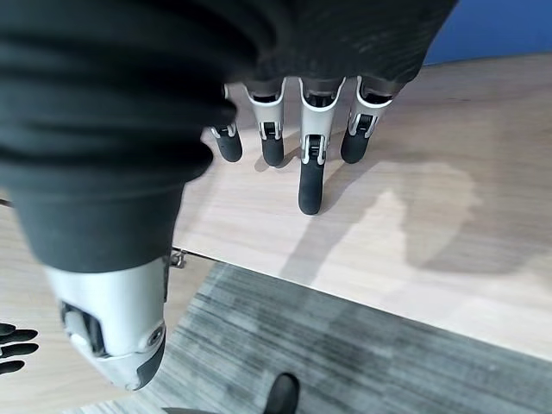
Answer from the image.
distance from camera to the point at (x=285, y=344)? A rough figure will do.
Its depth is about 64 cm.
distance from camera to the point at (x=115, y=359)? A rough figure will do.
Its depth is about 8 cm.
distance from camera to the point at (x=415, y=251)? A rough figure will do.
Its depth is about 11 cm.
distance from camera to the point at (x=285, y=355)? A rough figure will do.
Its depth is about 64 cm.
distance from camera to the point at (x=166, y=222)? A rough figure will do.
Its depth is about 6 cm.
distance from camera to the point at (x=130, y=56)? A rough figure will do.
Its depth is about 4 cm.
